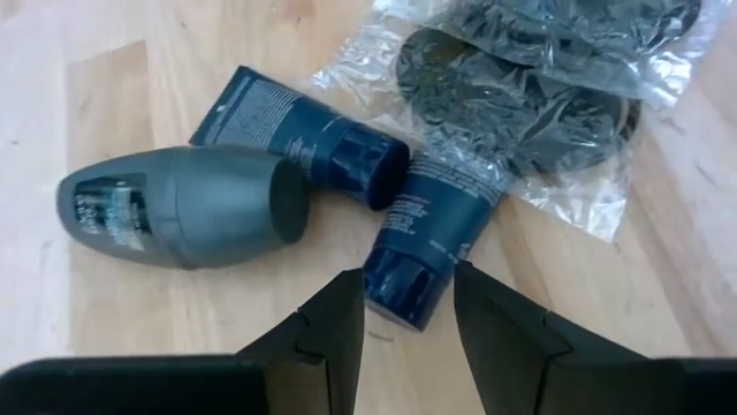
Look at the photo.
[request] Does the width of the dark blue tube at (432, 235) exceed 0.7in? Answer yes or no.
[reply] Yes
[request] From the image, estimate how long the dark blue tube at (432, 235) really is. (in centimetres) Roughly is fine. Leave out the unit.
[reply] 6
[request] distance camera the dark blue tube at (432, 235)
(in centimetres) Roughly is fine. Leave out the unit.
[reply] 12
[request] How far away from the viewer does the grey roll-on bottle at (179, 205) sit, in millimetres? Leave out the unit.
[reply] 122
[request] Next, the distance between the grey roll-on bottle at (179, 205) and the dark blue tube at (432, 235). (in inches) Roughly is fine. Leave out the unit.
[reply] 3
